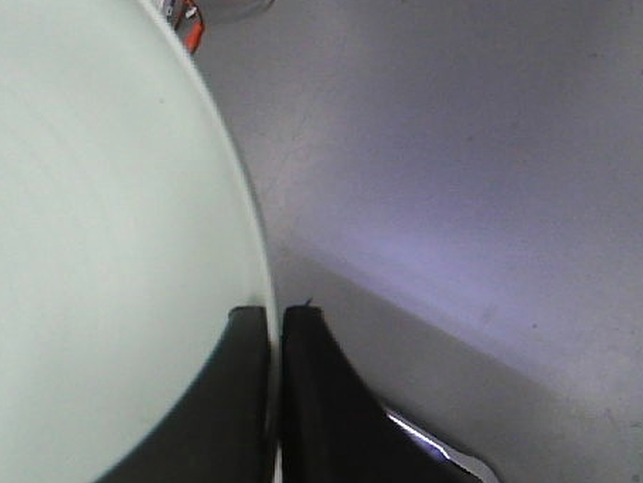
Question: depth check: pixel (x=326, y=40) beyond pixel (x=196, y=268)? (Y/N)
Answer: Y

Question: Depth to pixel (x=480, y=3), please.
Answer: 1.179 m

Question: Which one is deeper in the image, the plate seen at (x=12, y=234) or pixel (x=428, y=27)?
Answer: pixel (x=428, y=27)

